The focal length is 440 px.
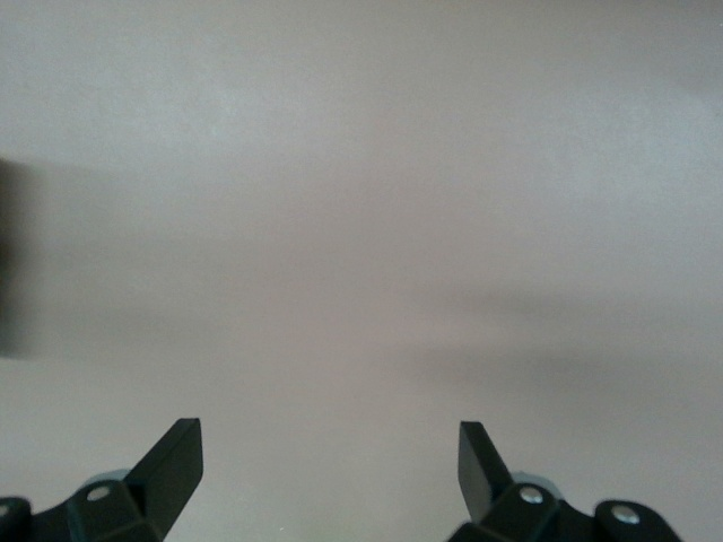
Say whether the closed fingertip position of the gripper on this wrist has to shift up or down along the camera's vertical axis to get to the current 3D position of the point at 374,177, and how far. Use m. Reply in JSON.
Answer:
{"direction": "up", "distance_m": 0.169}

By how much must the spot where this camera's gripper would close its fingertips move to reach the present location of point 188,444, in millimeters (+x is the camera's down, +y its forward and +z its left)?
(-5, -26, 45)

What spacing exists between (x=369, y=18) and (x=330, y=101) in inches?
3.79

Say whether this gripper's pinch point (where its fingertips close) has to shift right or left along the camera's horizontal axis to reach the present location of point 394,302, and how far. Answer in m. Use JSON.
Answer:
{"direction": "right", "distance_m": 0.048}

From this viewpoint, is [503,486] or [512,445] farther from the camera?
[512,445]

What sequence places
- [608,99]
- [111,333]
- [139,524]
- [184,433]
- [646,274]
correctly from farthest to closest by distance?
[111,333] > [646,274] > [608,99] > [184,433] > [139,524]

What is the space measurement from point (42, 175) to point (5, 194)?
0.176 ft

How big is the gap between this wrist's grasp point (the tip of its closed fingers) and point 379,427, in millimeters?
427

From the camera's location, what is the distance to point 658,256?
20.19 inches

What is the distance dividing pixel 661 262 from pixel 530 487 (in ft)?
1.695

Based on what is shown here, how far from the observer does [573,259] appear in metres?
0.517

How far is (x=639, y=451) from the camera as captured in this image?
56.1 cm

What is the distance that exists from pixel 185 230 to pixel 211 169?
80mm

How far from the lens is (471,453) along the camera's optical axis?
0.419 feet

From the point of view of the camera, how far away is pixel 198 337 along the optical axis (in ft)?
1.802

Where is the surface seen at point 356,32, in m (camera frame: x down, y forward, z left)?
(-0.264, 0.476, 0.009)

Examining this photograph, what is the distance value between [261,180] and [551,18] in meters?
0.365

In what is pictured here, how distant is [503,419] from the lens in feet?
1.832

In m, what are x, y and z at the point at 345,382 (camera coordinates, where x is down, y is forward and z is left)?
(0.139, 0.555, 0.024)

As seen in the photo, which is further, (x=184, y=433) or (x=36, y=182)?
(x=36, y=182)

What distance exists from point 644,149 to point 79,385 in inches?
29.59

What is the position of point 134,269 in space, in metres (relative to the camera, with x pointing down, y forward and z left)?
(-0.004, 0.535, 0.282)

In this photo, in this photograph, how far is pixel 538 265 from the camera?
0.519 meters

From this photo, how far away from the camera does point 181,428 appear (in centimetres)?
13.9

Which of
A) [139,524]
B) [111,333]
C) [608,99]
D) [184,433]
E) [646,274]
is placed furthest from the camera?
[111,333]

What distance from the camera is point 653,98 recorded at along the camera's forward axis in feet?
1.574

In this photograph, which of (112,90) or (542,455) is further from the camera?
(542,455)
